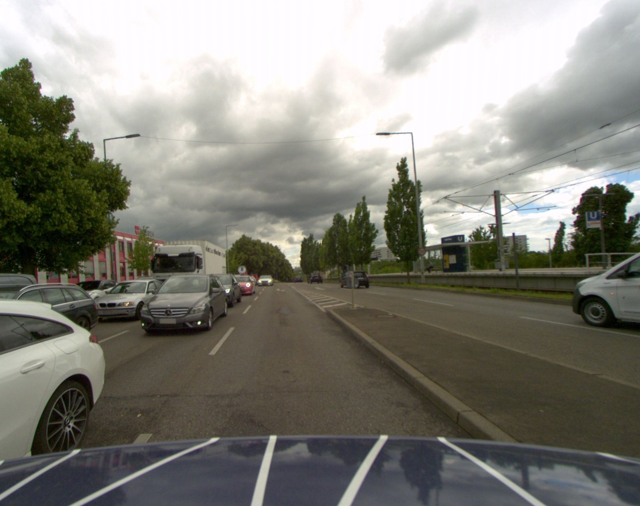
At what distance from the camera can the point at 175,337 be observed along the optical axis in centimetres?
802

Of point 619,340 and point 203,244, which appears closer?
point 619,340

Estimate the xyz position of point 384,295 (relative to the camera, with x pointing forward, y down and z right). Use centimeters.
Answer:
(1923, 247, 352)

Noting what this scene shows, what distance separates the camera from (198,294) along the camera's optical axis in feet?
29.0

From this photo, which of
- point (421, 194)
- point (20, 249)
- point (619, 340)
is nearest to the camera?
point (619, 340)

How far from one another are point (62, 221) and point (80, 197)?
1.37 metres

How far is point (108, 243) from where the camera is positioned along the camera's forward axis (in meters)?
18.3

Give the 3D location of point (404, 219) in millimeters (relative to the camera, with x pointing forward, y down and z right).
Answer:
(26885, -2511, 6356)

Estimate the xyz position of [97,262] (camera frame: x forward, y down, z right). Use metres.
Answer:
(35.25, 1.12, -26.23)

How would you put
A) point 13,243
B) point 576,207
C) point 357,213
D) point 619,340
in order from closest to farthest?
point 619,340 < point 13,243 < point 357,213 < point 576,207

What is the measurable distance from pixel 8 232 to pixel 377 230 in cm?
3280

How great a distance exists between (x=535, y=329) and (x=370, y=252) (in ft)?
94.1

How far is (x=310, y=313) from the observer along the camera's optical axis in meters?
12.3

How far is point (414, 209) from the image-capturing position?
27.3 meters

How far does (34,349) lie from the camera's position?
2.47 m

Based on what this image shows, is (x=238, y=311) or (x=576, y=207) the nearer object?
(x=238, y=311)

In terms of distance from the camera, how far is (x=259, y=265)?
246 feet

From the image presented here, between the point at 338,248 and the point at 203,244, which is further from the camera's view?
the point at 338,248

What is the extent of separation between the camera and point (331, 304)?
614 inches

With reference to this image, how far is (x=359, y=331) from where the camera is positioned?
26.5 ft

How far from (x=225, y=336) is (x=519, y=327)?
304 inches

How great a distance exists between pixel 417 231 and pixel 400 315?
16.3 metres

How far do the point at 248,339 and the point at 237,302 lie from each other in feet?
32.0
